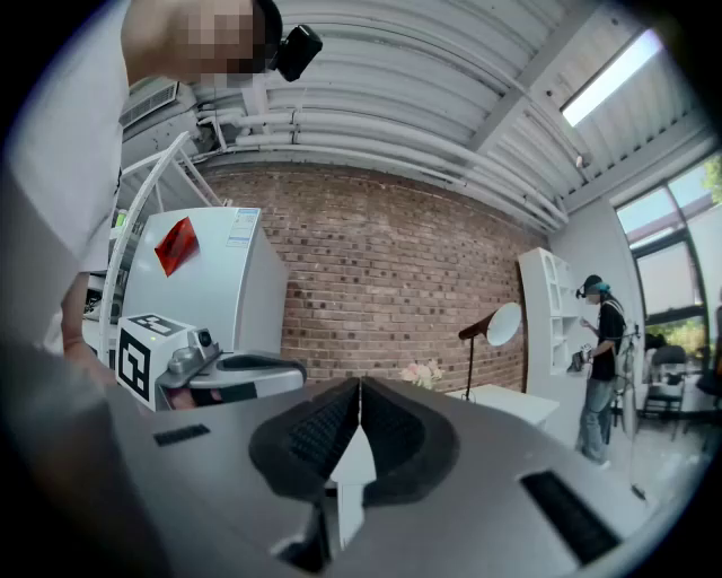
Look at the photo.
Is the distance from the camera to the lamp @ [492, 327] greater than the distance to pixel [426, 204]? Format: JSON

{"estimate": false}

Is the distance from the camera to pixel [328, 287] greater than the distance to pixel [352, 166]? Format: JSON

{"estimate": false}

Is the distance from the camera to pixel [410, 403] greater than the distance to pixel [484, 224]? Format: JSON

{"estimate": false}

Can you tell how far pixel [386, 185] is from the camera? Answer in m. Format: JSON

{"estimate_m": 1.33}

What is the true 3D distance from the lamp @ [492, 327] to pixel [279, 151]? Answer in m. Format: JSON

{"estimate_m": 1.94}

Guess how far pixel [279, 151] is from the lens. Answer in m. Format: JSON

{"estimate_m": 1.20}

Using depth, how far is pixel [352, 166] from pixel [386, 185]? Answer in m. Format: JSON

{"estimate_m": 0.36}

